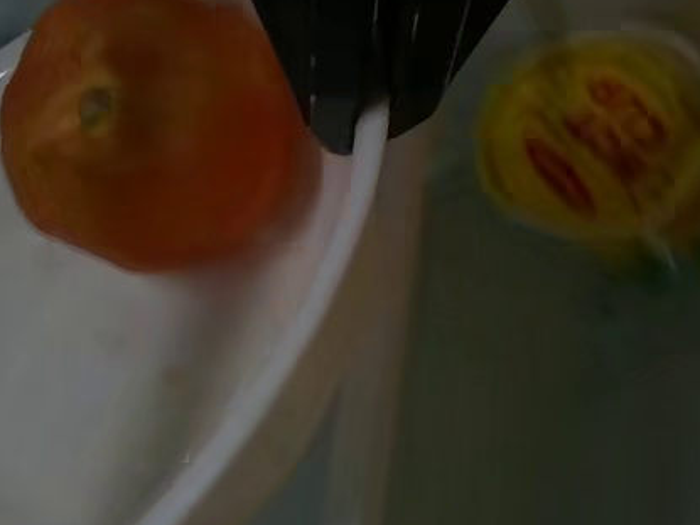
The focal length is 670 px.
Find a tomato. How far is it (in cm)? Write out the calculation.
Location: (149, 125)
Endpoints: (19, 65), (294, 187)
Size in the image = √((294 - 19)² + (187 - 65)²) = 301 px
Real size ≈ 5.8 cm
Depth = focal length · real size / size in the image = 670 · 5.8 / 301 = 12.9 cm
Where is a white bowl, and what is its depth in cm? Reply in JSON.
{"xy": [10, 492], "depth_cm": 15.1}
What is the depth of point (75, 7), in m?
0.124
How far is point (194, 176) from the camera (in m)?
0.123
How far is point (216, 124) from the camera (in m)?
0.121
